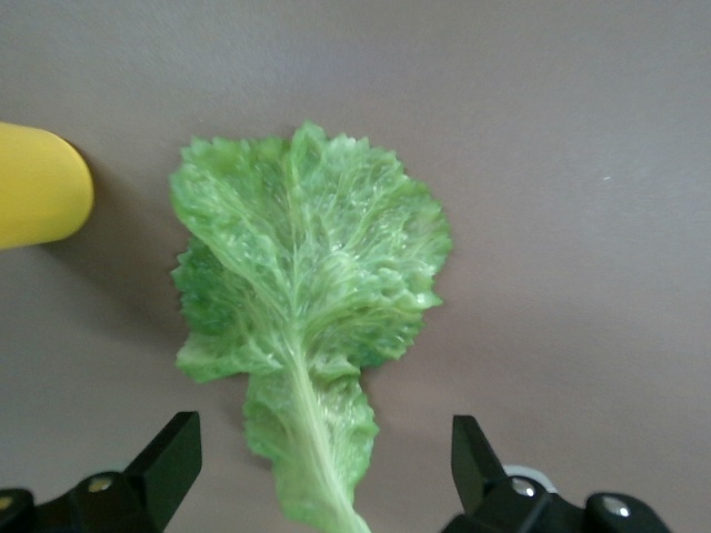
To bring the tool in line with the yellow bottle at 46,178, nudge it left.
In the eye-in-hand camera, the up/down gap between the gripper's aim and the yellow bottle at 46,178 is 9 cm up.
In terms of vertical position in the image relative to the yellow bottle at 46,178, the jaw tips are further down.
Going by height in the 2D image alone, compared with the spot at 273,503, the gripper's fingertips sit higher.
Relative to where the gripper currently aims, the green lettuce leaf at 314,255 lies 1 cm left and 6 cm up.
